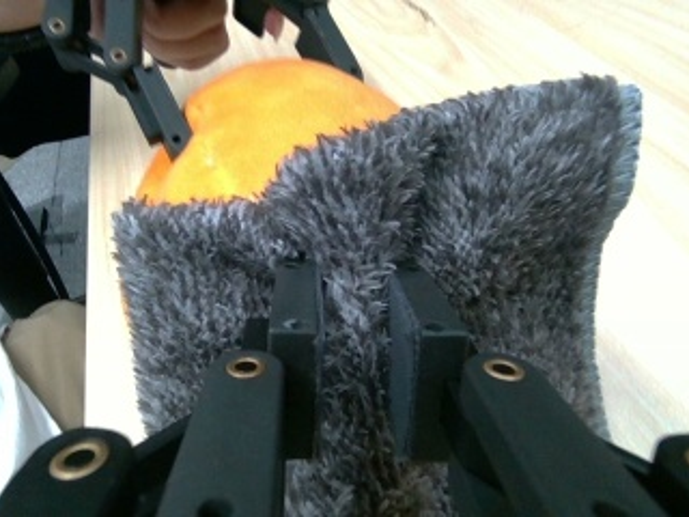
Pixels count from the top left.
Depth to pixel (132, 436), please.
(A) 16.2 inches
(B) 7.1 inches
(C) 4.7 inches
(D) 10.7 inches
(B)
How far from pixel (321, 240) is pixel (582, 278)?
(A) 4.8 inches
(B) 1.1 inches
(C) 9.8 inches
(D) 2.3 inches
(D)
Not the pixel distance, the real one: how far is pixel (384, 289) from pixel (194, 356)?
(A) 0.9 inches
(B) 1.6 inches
(B)
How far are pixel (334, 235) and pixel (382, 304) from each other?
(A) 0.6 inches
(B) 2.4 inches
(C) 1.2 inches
(A)
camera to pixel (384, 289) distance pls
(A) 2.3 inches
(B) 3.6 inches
(B)
